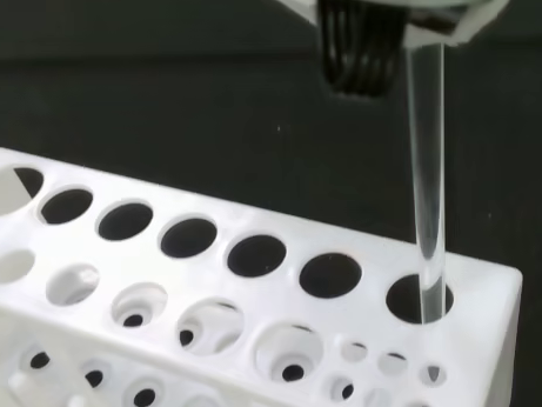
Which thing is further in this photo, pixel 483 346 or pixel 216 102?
pixel 216 102

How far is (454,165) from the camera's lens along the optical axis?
15.48 inches

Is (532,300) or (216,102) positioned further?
(216,102)

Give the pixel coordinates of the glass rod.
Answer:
(427, 201)

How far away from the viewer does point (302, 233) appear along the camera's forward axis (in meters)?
0.26

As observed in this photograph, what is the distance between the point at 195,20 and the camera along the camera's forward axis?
1.781ft

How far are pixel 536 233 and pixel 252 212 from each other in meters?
0.16

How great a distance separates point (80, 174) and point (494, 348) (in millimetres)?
181

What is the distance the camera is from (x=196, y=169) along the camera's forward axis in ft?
1.40

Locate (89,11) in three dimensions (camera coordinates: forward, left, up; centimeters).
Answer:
(57.9, 14.2, 15.2)

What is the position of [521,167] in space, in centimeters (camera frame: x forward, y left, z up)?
(38.3, -13.6, 1.9)

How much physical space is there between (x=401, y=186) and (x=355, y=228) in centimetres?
3.8

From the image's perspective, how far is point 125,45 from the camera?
0.54 m

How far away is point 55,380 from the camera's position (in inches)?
13.32

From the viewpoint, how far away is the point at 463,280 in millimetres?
231

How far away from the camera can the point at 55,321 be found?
0.25 m

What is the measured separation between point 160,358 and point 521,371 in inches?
6.27

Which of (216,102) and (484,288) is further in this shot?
(216,102)
